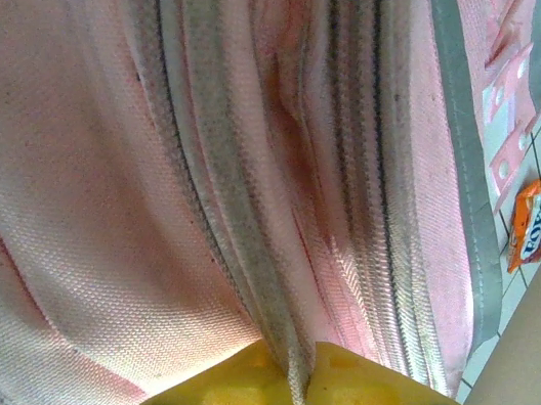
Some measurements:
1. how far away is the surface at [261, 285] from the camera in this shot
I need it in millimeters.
Depth: 76 mm.
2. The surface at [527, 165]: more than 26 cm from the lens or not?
Yes
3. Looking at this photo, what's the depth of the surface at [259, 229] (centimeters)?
It's 7.5 cm away.
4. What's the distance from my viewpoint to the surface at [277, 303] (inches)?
I'd estimate 3.0 in.
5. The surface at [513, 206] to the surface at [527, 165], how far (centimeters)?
About 5.7 cm, straight-line.
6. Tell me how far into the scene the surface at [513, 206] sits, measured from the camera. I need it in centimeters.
Estimated at 53.8 cm.
